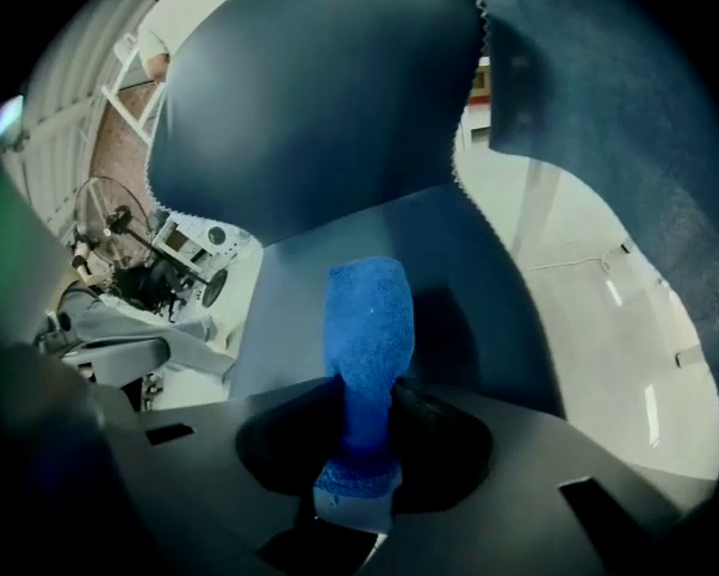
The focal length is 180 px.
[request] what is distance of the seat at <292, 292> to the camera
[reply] Roughly 9.7 in from the viewpoint.
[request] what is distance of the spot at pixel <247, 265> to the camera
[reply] Roughly 52.9 in from the viewpoint.
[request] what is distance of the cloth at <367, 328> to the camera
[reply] Roughly 3.9 in from the viewpoint.
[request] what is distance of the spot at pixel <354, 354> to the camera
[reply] Roughly 3.8 in from the viewpoint.
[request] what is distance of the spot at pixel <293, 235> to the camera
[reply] Roughly 12.3 in from the viewpoint.
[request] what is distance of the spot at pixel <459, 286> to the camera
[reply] Roughly 6.0 in from the viewpoint.
